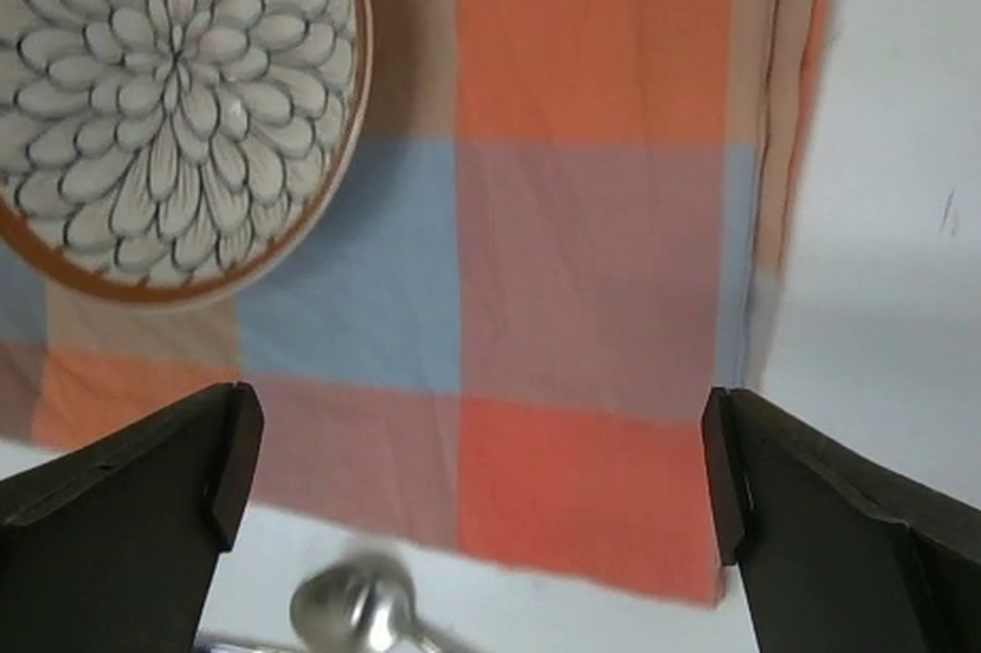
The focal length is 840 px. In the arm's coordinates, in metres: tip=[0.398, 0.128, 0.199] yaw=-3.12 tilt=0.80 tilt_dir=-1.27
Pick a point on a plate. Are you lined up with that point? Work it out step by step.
Plate: pixel (147, 28)
Spot straight below the gripper: (622, 300)
Offset right in the picture ≈ -0.200 m
Offset up in the picture ≈ 0.109 m
Picture right, in the arm's axes = (cos(yaw), sin(yaw)) = (cos(-3.12), sin(-3.12)) = (-1.000, -0.022)
Picture up, in the arm's axes = (-sin(yaw), cos(yaw)) = (0.022, -1.000)
Move = offset right × picture right + offset up × picture up = -0.200 × (-1.000, -0.022) + 0.109 × (0.022, -1.000) = (0.202, -0.105) m
New position = tip + move = (0.398, 0.128) + (0.202, -0.105) = (0.600, 0.023) m
Distance to move = √(0.202² + (-0.105)²) = 0.228 m
Lined up (within 0.02 m)? 0.228 ≥ 0.02, so no
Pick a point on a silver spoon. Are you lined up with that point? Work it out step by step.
Silver spoon: pixel (352, 611)
Spot straight below the gripper: (622, 300)
Offset right in the picture ≈ -0.111 m
Offset up in the picture ≈ -0.136 m
Picture right, in the arm's axes = (cos(yaw), sin(yaw)) = (cos(-3.12), sin(-3.12)) = (-1.000, -0.022)
Picture up, in the arm's axes = (-sin(yaw), cos(yaw)) = (0.022, -1.000)
Move = offset right × picture right + offset up × picture up = -0.111 × (-1.000, -0.022) + (-0.136) × (0.022, -1.000) = (0.108, 0.138) m
New position = tip + move = (0.398, 0.128) + (0.108, 0.138) = (0.506, 0.266) m
Distance to move = √(0.108² + 0.138²) = 0.175 m
Lined up (within 0.02 m)? 0.175 ≥ 0.02, so no
